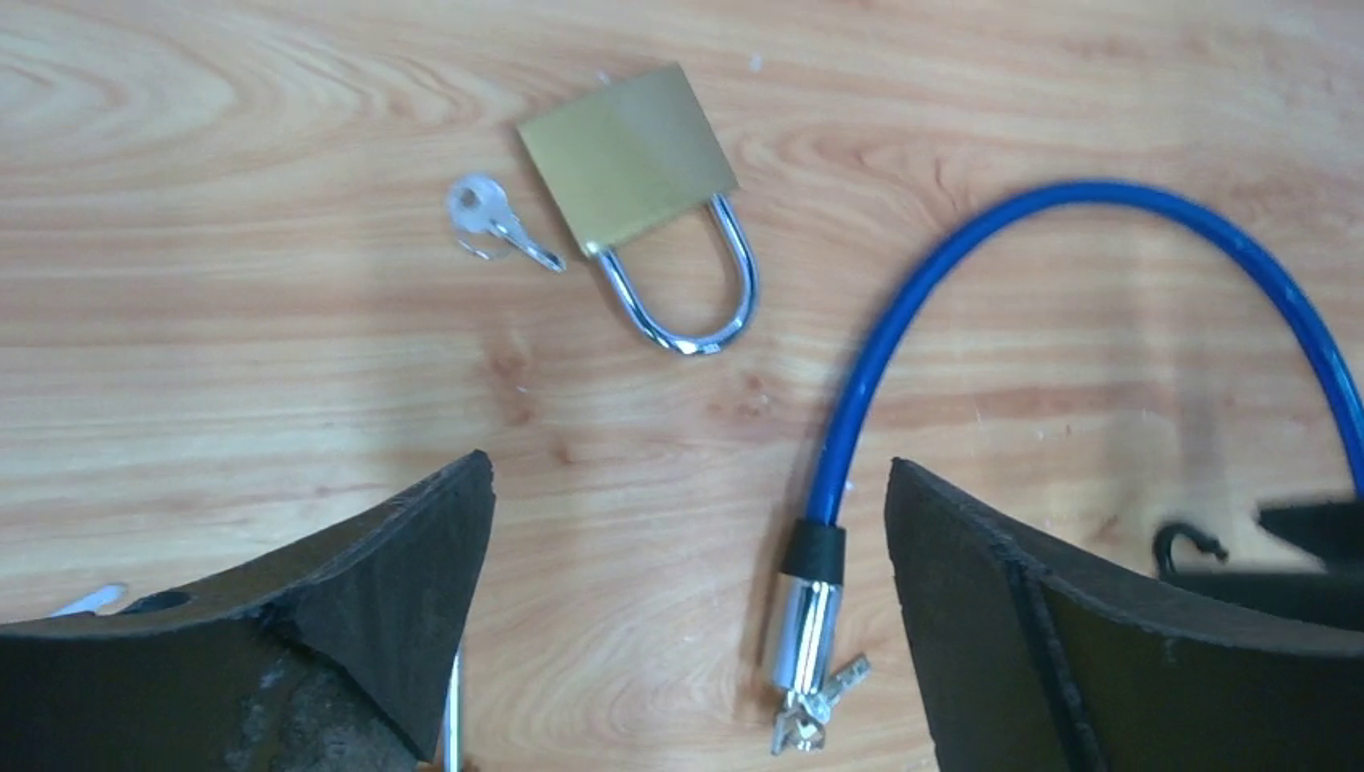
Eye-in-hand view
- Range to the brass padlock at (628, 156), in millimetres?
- About 243 millimetres.
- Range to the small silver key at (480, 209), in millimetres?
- About 236 millimetres.
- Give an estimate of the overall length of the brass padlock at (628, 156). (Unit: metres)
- About 0.099 metres.
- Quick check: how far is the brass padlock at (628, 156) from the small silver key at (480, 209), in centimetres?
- About 5.4 centimetres.
